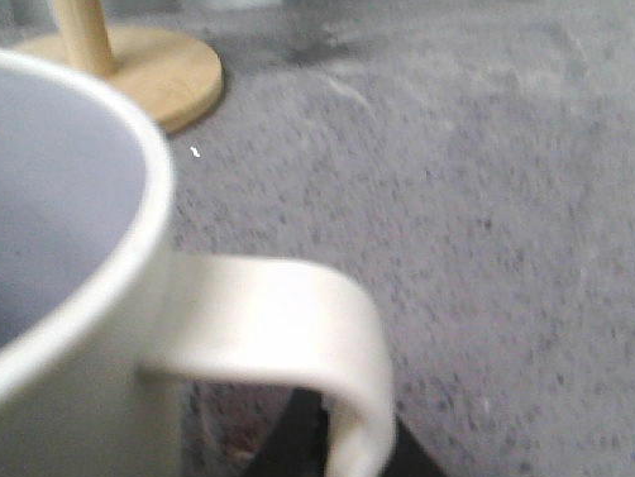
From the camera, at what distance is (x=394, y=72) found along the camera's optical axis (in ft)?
1.095

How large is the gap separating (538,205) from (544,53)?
152 millimetres

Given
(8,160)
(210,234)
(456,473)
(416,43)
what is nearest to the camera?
(8,160)

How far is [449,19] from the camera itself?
39.6 cm

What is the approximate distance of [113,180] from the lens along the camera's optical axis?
0.302 feet

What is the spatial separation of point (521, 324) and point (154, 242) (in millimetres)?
137

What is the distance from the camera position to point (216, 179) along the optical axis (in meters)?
0.255

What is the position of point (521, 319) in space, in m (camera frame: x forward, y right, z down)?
(0.180, 0.060, 0.024)

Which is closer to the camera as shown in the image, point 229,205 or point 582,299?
point 582,299

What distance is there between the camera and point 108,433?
0.228ft

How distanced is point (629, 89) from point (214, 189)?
206mm

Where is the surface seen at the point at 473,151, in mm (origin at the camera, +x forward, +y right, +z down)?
(262, 66, -37)

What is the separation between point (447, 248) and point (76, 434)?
162 millimetres

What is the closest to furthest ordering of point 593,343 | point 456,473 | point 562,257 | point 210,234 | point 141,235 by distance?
point 141,235, point 456,473, point 593,343, point 562,257, point 210,234

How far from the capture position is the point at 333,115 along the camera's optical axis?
295 millimetres

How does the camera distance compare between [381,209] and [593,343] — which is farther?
[381,209]

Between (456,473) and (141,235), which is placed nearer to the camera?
(141,235)

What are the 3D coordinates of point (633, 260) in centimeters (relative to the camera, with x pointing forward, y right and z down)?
(19.8, 10.2, 0.7)

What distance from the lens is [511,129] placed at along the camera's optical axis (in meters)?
0.275

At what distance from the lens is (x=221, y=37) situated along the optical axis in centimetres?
39.1

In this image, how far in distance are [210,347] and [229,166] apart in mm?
199

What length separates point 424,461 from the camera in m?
0.082

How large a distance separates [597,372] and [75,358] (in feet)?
0.472
